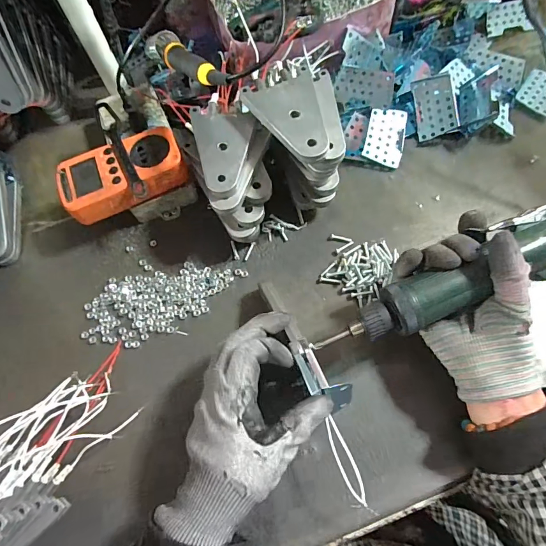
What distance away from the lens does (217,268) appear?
1.357ft

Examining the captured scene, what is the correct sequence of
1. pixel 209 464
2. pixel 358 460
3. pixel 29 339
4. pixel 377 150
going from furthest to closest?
pixel 377 150 → pixel 29 339 → pixel 358 460 → pixel 209 464

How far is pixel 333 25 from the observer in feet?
1.525

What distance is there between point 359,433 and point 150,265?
0.271 meters

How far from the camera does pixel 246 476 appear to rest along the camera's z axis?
260 millimetres

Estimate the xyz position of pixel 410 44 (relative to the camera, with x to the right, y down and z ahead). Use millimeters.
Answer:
(182, -302, 512)

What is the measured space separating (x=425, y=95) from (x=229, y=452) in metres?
0.447

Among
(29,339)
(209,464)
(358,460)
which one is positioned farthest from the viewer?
(29,339)

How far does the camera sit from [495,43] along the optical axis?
1.763ft

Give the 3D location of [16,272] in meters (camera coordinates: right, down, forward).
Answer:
(-0.288, -0.001, 0.436)

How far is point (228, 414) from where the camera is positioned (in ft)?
0.873

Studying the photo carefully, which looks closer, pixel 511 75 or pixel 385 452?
pixel 385 452

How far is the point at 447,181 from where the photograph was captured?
1.471 ft

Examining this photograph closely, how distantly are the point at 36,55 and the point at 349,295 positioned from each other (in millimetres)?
460

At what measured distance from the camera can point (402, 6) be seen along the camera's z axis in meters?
0.493

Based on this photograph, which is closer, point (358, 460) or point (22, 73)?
point (358, 460)

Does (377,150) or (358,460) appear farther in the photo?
(377,150)

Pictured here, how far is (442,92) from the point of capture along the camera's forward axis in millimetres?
460

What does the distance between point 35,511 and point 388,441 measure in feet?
0.943

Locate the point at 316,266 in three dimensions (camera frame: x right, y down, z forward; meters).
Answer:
(0.046, -0.007, 0.409)

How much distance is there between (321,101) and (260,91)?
0.058 meters

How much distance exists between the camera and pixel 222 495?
26.0cm

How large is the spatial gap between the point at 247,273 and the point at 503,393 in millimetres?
250
